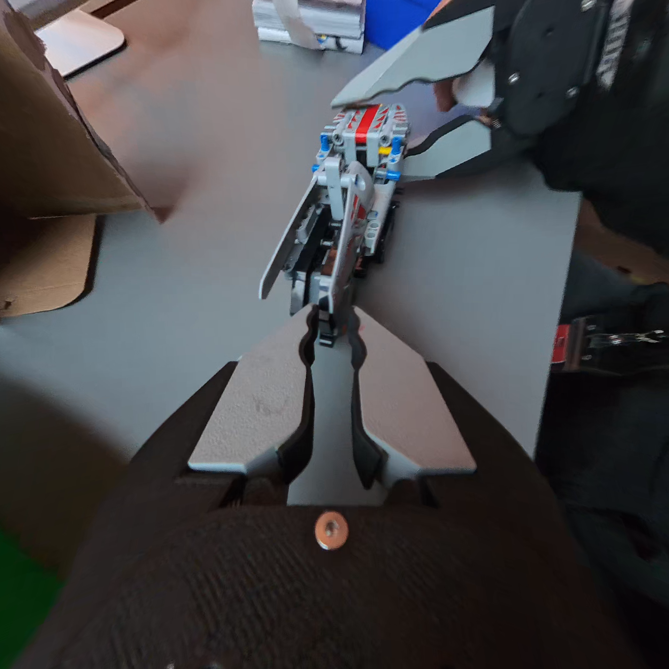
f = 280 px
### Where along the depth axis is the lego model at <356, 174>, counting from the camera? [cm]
About 15.4 centimetres

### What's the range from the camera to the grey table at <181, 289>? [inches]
About 8.4 inches

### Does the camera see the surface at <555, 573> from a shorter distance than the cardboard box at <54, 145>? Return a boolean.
True

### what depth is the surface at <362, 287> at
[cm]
About 22.9 centimetres

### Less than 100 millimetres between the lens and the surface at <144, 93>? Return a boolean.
False

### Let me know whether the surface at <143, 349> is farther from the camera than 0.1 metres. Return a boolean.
True

